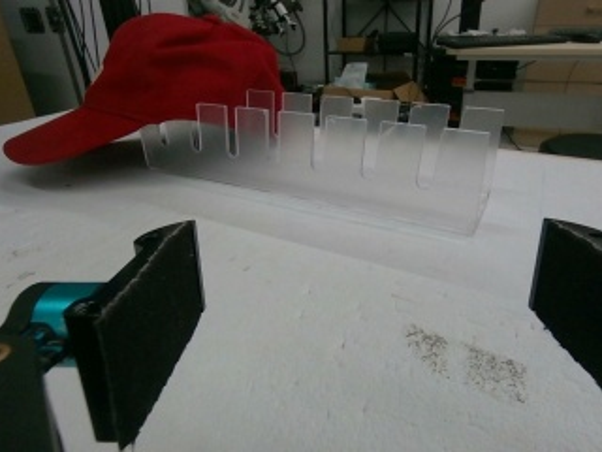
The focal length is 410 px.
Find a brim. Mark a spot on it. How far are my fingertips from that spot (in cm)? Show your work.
Where the fingertips would meet: at (355, 257), depth ~ 11.2 cm
Brim: at (81, 130), depth ~ 33.5 cm
Forward = object depth - fingertip depth = 33.5 - 11.2 = 22.3 cm
Right of the fingertips ~ -20.8 cm
Down from the fingertips ~ -8.8 cm
Distance = sqrt(forward**2 + right**2 + down**2) = sqrt(22.3**2 + (-20.8)**2 + (-8.8)**2) = 31.7 cm
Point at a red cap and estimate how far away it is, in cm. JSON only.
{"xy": [183, 61], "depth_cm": 34.0}
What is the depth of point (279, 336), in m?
0.184
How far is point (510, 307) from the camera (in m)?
0.195
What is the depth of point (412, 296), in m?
0.205
